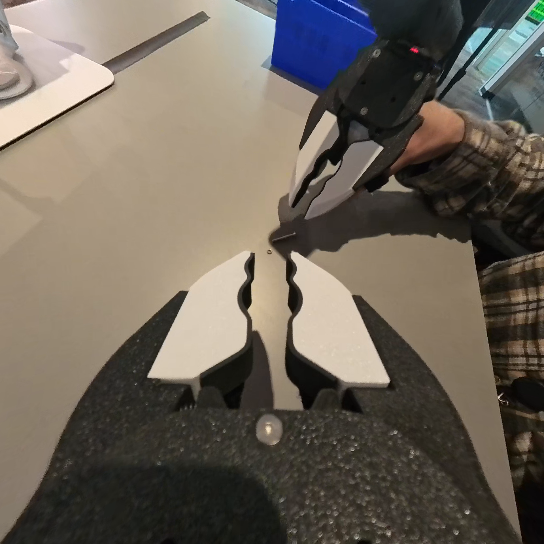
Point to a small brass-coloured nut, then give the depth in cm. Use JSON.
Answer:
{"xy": [268, 251], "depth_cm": 25.5}

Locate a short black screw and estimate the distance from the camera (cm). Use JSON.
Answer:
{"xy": [284, 237], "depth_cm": 26.5}

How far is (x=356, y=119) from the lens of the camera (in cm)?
21.1

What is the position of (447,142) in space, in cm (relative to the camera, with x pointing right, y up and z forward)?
(18.1, 13.4, 23.6)

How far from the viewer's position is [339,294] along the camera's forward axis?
9.4 centimetres

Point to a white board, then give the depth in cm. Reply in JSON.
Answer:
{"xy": [59, 88], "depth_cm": 27.8}

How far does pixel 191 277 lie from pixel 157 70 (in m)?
0.35

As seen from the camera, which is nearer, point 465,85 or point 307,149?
point 307,149

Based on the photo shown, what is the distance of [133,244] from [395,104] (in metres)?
0.26

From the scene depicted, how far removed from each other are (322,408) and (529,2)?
79.97 inches

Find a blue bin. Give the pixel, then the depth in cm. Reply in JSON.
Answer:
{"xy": [318, 44], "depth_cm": 39.3}

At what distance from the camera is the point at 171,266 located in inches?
8.63

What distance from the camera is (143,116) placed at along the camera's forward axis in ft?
0.98

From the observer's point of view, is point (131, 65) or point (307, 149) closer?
point (307, 149)

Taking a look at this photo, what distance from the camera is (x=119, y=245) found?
215 mm

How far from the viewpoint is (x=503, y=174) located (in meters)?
0.28

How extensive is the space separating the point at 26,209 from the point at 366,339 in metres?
0.30

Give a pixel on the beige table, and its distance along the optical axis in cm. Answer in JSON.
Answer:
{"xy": [147, 206], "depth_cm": 24.1}

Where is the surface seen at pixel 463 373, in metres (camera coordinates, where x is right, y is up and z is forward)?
(0.207, -0.110, 0.247)

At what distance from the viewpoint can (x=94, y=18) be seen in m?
0.36

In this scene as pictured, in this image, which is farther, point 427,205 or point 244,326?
point 427,205

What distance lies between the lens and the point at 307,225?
0.29 metres
